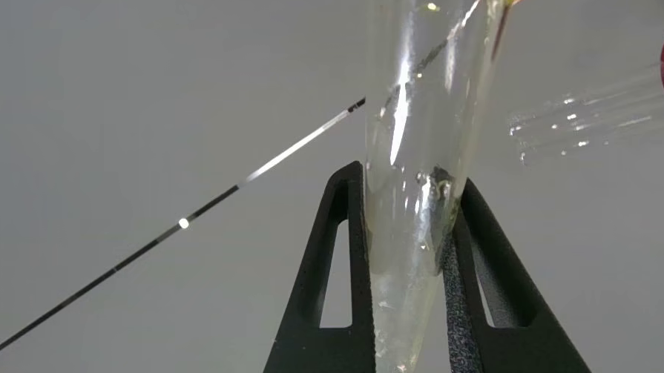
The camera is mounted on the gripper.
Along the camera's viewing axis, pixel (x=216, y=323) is 0.39 metres out.
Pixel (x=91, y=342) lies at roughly 0.40 metres from the camera.
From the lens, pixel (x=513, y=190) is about 0.35 metres away.
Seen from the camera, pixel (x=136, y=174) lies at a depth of 0.37 metres.
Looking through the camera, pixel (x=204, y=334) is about 0.39 metres away.
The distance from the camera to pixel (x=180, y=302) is 0.39 metres.
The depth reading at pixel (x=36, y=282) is 0.39 metres.
